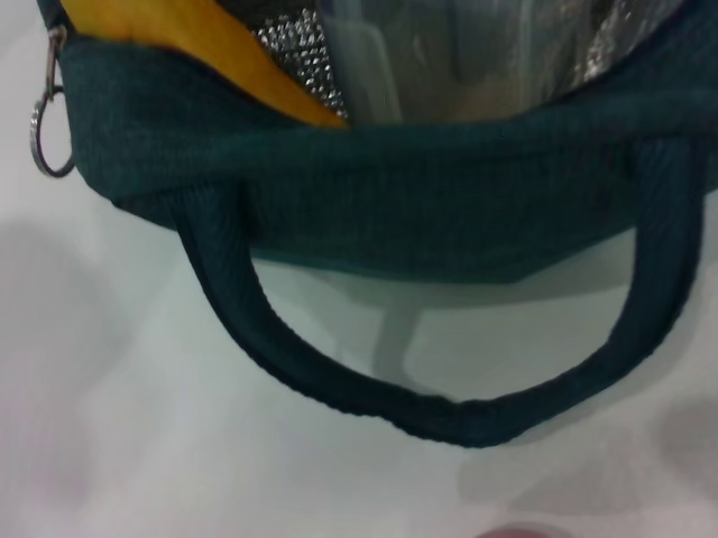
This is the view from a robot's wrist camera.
Along the camera's viewing axis, the spot at column 40, row 174 is forty-one centimetres out.
The spot at column 94, row 354 and the spot at column 204, row 275 are nineteen centimetres apart.
The depth of the spot at column 661, row 443 is twenty-six centimetres.
From the viewpoint of this photo, the spot at column 94, row 354 is thirty-four centimetres away.
The distance from the camera to the spot at column 204, row 275 is eighteen centimetres.
From the camera's viewpoint, the closer of the spot at column 232, row 209 and the spot at column 25, row 66 is the spot at column 232, row 209.
The estimated distance from the spot at column 40, row 174 to the spot at column 661, row 443 is thirty-six centimetres.
The depth at the spot at column 477, row 130 is sixteen centimetres.
